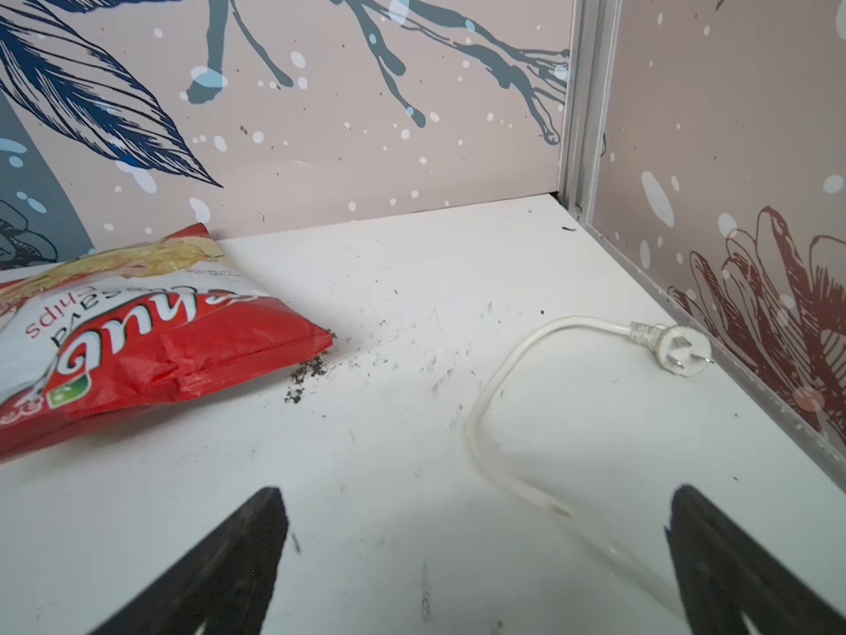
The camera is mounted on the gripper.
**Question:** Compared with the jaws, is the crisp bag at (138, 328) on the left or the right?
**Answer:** Relative to my fingers, the crisp bag at (138, 328) is on my left.

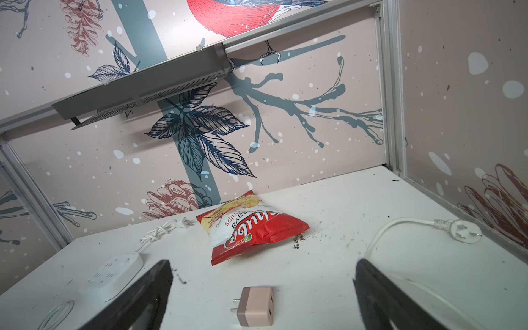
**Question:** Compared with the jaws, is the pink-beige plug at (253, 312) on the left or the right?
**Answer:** Relative to my fingers, the pink-beige plug at (253, 312) is on my left.

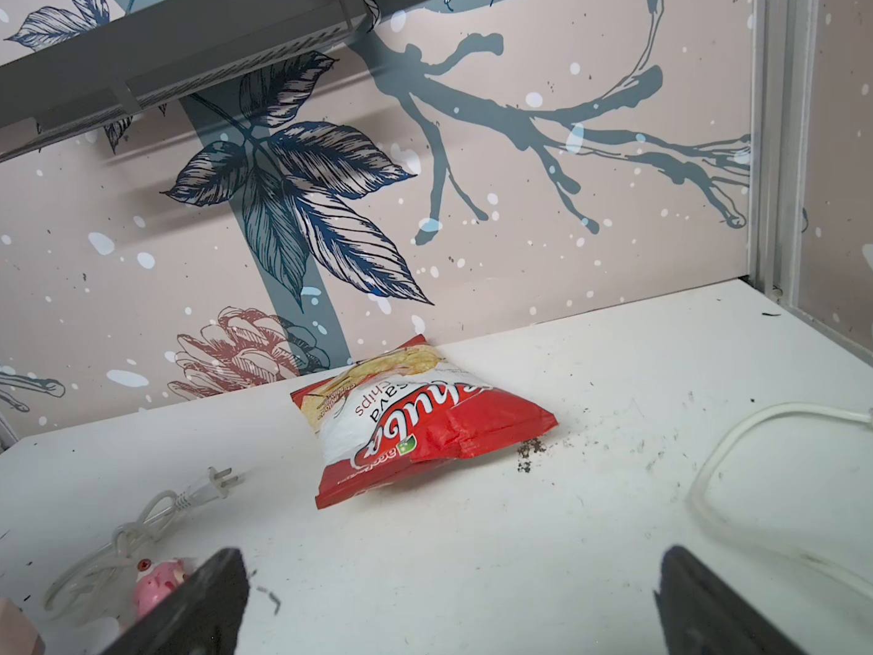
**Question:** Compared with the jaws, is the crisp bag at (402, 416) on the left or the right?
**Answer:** Relative to my fingers, the crisp bag at (402, 416) is on my left.

